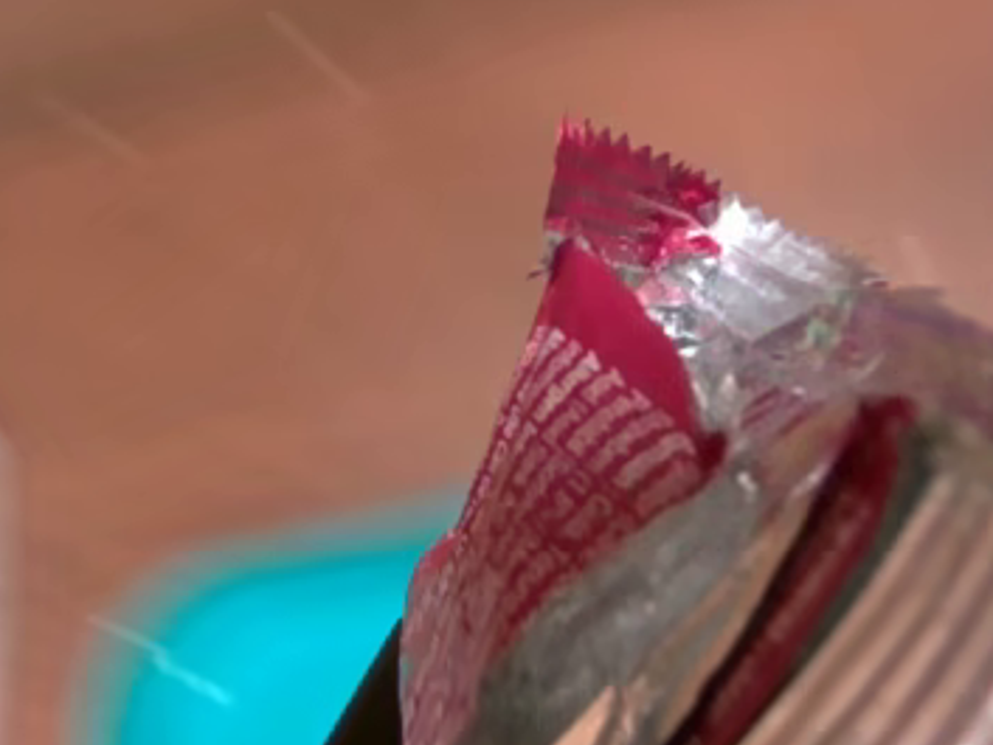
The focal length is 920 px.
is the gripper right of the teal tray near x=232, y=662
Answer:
Yes.
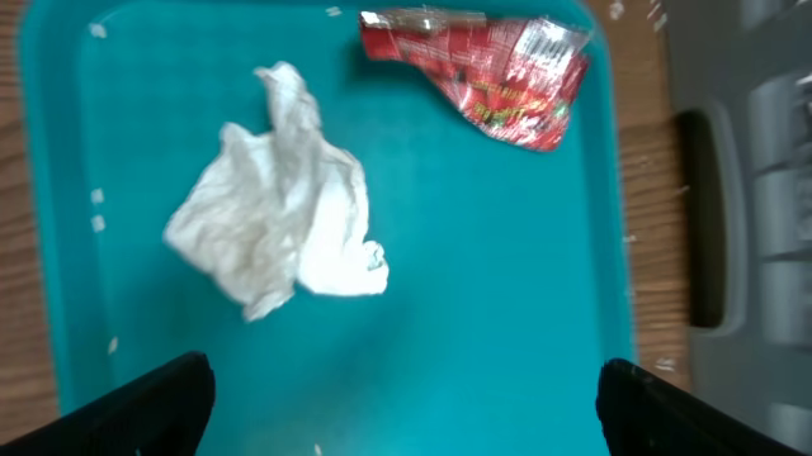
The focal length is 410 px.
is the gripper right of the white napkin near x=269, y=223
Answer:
Yes.
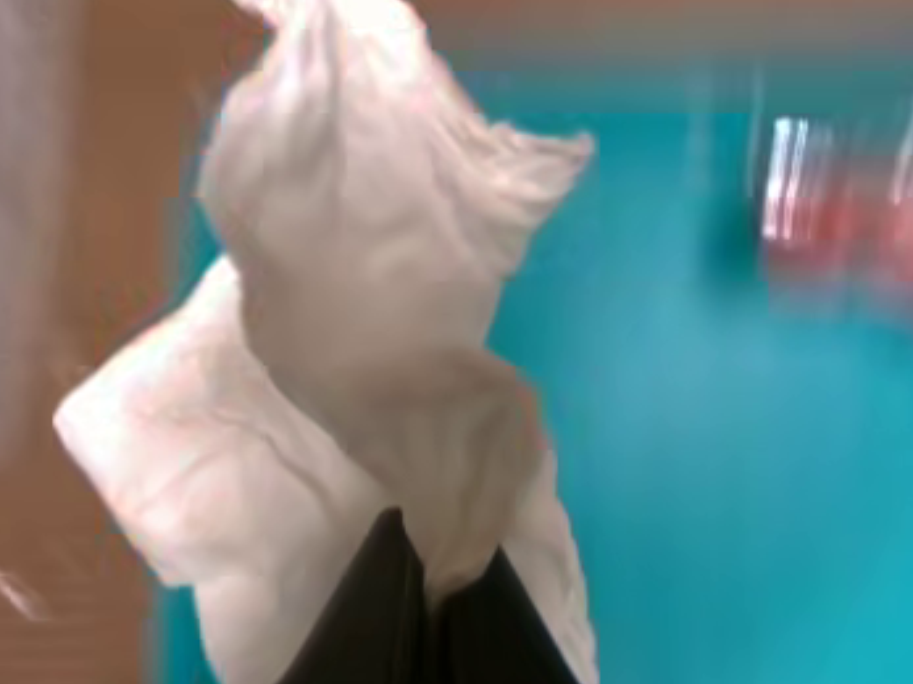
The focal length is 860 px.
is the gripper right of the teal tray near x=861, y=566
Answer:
No.
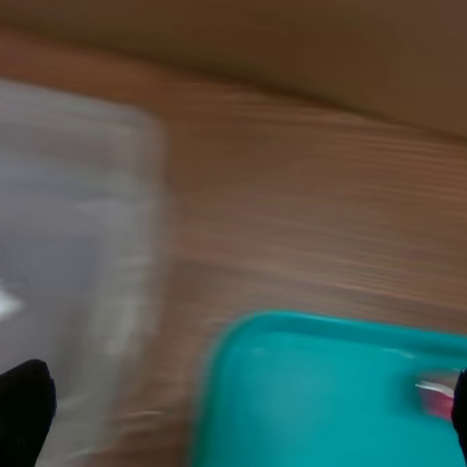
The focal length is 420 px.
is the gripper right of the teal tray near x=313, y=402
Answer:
No.
